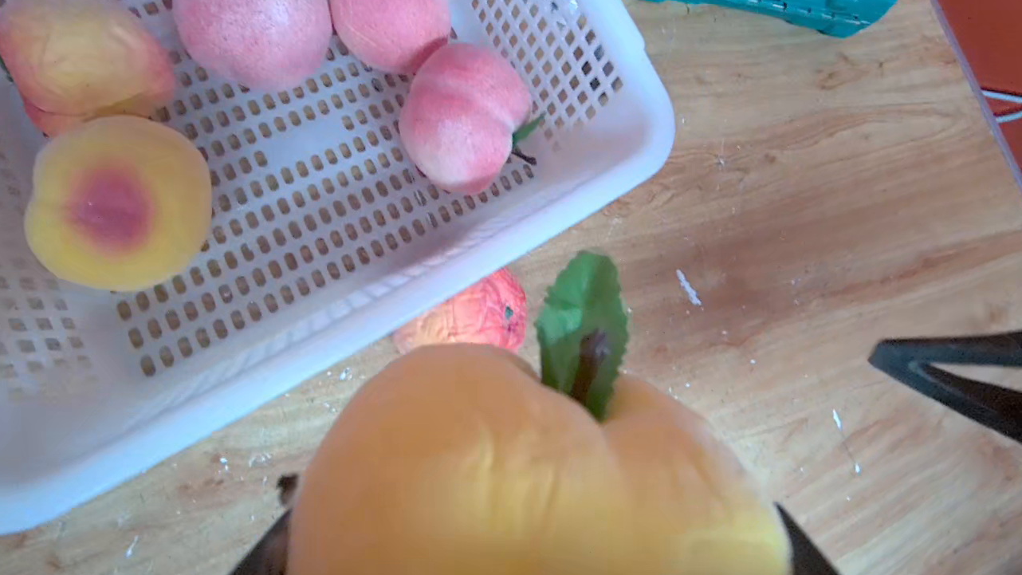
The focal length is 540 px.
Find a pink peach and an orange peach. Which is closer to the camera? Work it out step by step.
Pink peach: pixel (391, 15), depth ≈ 31.0 cm
Orange peach: pixel (119, 208), depth ≈ 24.0 cm
Comparison: 24.0 < 31.0
Closer: orange peach
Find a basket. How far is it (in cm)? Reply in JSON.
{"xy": [24, 387], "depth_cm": 22.6}
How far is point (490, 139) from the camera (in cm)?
29.9
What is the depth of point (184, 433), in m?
0.20
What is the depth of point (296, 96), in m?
0.35
